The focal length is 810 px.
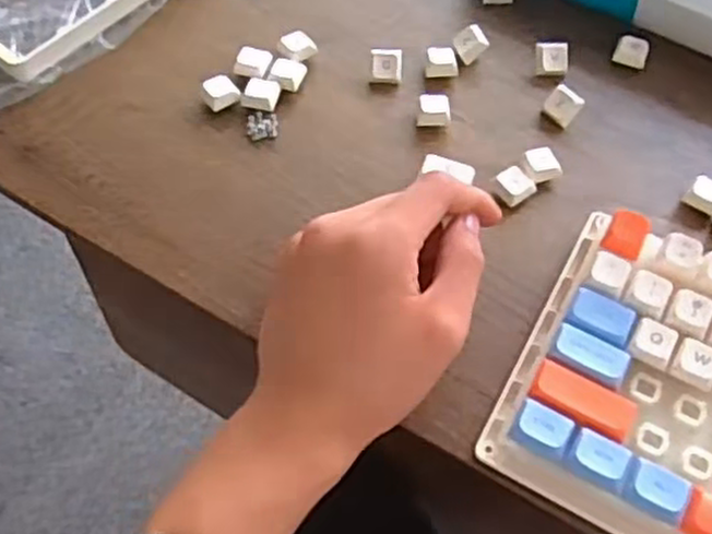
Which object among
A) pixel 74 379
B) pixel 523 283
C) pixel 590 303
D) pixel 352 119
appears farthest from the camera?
pixel 74 379

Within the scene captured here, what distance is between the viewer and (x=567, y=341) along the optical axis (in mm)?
336

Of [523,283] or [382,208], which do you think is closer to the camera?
[382,208]

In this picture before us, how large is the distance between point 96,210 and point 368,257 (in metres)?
0.168

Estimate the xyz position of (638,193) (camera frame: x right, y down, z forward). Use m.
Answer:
(0.148, -0.038, 0.418)

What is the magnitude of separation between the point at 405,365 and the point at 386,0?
0.903 feet

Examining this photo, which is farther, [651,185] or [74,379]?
[74,379]

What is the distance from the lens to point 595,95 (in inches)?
17.78

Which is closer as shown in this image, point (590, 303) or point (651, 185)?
point (590, 303)

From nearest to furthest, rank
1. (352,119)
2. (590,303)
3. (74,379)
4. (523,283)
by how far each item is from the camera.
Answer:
1. (590,303)
2. (523,283)
3. (352,119)
4. (74,379)

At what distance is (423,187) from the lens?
328mm

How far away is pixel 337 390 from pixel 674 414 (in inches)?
5.49

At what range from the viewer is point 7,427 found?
3.646ft

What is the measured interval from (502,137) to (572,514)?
0.201 metres

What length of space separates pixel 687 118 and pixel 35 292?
1.022 meters

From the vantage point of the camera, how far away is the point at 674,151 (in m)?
0.433

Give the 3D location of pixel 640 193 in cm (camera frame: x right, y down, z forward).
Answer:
(14.9, -3.8, 41.9)

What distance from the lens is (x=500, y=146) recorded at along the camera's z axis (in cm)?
43.3

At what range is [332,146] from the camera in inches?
17.00

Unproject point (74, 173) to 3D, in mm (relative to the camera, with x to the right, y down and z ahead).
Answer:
(-144, -48, 417)

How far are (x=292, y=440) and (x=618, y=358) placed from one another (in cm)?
13.8

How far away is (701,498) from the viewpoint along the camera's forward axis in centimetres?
30.7

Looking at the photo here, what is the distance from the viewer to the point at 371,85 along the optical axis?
45.6cm
